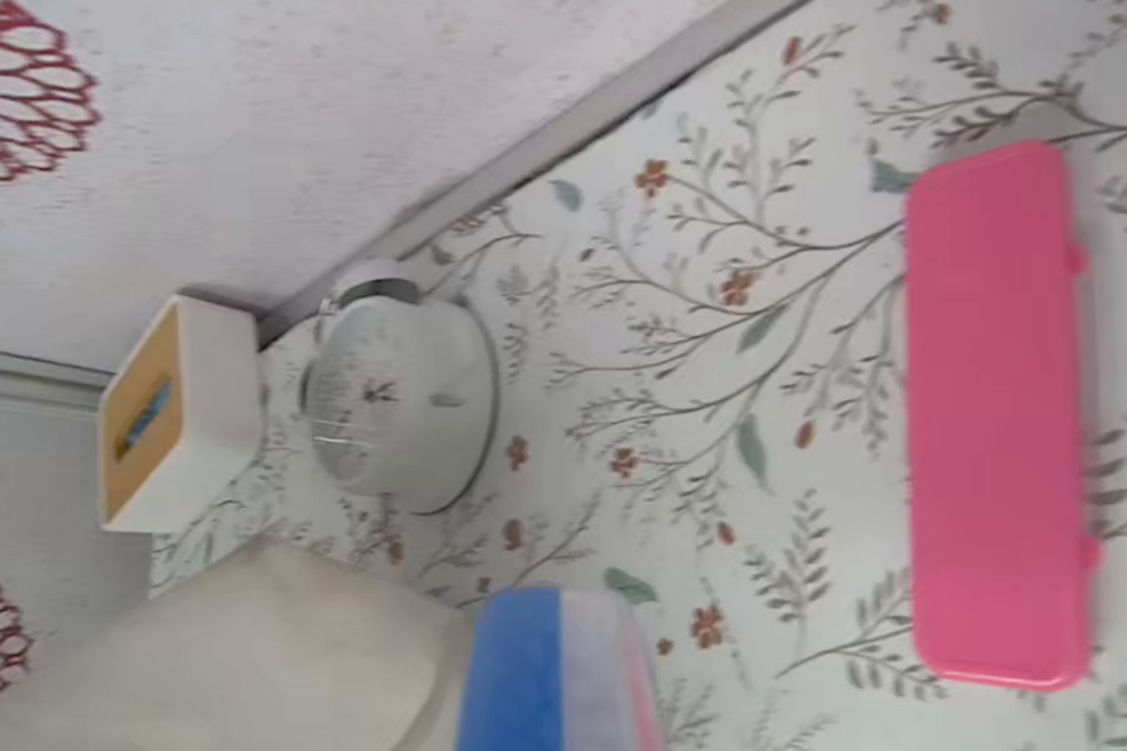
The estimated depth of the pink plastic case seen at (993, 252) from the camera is 28 cm.
